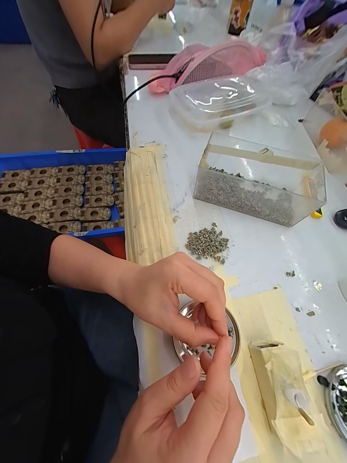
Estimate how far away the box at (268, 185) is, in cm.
29.9
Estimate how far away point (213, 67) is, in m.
0.424
